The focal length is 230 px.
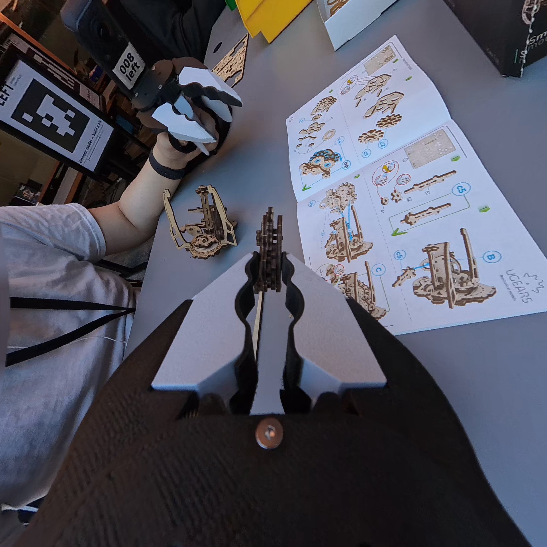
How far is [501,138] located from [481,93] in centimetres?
4.8

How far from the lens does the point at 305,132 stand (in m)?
0.283

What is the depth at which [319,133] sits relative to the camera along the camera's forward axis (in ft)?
0.862

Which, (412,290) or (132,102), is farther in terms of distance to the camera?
(132,102)

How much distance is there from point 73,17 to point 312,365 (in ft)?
1.239

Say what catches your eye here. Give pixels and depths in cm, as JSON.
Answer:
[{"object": "base assembly", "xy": [204, 230], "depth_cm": 30.4}, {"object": "small wooden gear assembly", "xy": [270, 236], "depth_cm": 13.6}]

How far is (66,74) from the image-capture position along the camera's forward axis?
0.913m

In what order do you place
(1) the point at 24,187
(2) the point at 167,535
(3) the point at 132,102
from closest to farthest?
1. (2) the point at 167,535
2. (3) the point at 132,102
3. (1) the point at 24,187

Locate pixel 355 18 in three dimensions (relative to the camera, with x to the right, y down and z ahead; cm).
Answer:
(9.8, -30.4, 27.3)

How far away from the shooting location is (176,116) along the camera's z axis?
264 millimetres

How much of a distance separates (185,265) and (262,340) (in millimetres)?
198

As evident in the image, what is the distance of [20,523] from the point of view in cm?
25.6

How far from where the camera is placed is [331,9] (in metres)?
0.332

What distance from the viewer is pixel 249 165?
1.108ft

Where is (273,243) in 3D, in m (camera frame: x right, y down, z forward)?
(0.000, -0.018, 0.141)

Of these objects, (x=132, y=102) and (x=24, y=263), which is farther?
(x=24, y=263)

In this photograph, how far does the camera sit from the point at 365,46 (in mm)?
270

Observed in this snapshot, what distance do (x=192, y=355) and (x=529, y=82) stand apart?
0.880ft
